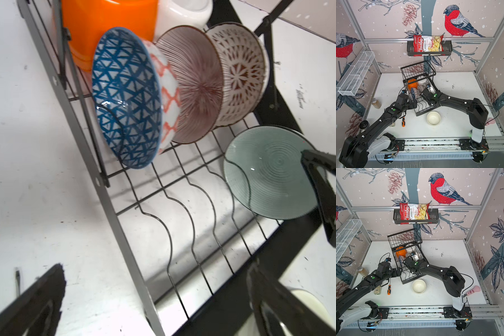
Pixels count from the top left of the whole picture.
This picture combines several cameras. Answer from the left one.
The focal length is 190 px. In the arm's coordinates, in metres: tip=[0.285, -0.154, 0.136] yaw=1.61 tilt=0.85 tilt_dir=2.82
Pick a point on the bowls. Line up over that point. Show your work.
Bowls: at (192, 84)
Where the gripper would land: (110, 250)
Gap right in the image ~ 0.079 m
Gap up in the image ~ 0.181 m
Image right, in the arm's axes = (cos(yaw), sin(yaw)) = (cos(1.61), sin(1.61)) = (-0.039, 0.999)
Image up, in the arm's axes = (-sin(yaw), cos(yaw)) = (-0.999, -0.039)
Move = gap right * image right + gap up * image up = 0.079 * (-0.039, 0.999) + 0.181 * (-0.999, -0.039) = (-0.184, 0.072) m
Goal = tip + move = (0.285, -0.154) + (-0.184, 0.072) = (0.101, -0.082) m
Distance to move = sqrt((-0.184)**2 + 0.072**2) = 0.198 m
Lined up before moving (within 0.02 m)? 0.198 >= 0.02, so no
